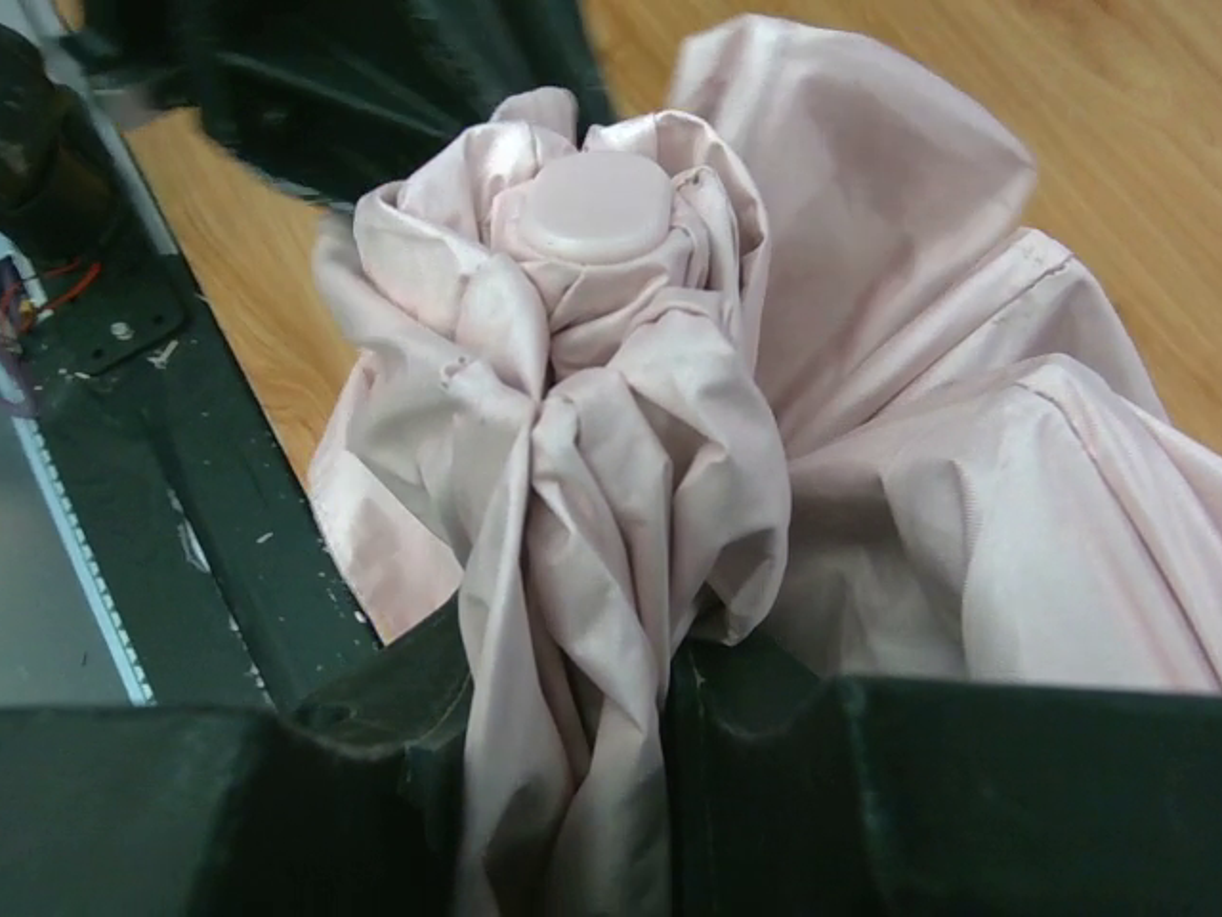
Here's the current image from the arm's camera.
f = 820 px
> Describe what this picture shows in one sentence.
Dark gripper jaws are at the bottom of the view, with bunched pale pink fabric between them and a smooth, rounded pink cap nestled in its folds.
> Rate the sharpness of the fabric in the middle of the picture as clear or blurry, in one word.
Clear
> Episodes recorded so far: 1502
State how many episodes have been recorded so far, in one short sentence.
So far, 1502 episodes have been recorded.
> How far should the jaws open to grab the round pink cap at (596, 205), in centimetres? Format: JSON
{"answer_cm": 1.6}
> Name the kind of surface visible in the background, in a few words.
A light brown wood-grain surface
